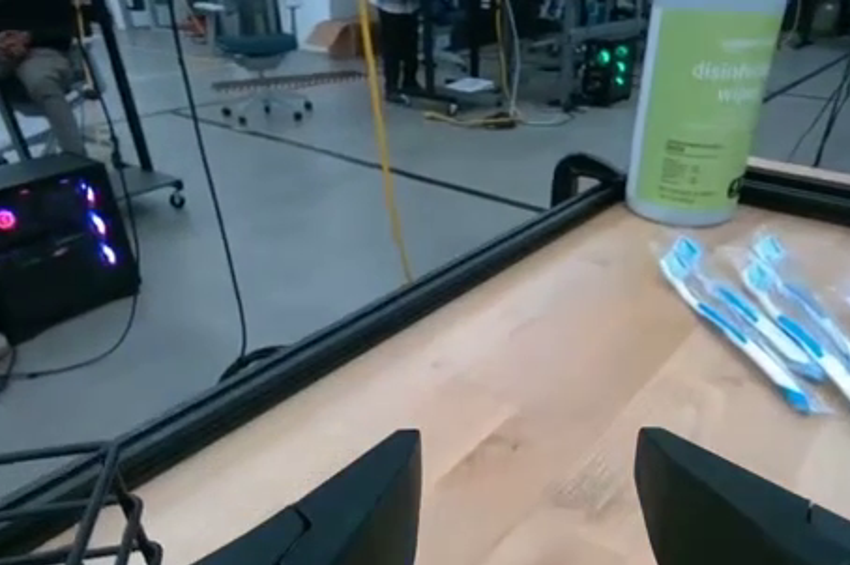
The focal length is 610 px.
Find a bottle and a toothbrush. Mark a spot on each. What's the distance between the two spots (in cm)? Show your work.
Bottle: at (712, 36), depth ≈ 48.0 cm
Toothbrush: at (678, 260), depth ≈ 47.6 cm
Difference across the image ≈ 18.3 cm
Depth difference = 48.0 - 47.6 = 0.4 cm
Straight-line distance = sqrt(difference across the image^2 + depth difference^2) = sqrt(18.3^2 + 0.4^2) = 18.3 cm
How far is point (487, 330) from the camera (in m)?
0.416
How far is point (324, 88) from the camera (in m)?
5.090
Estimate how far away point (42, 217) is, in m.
1.927
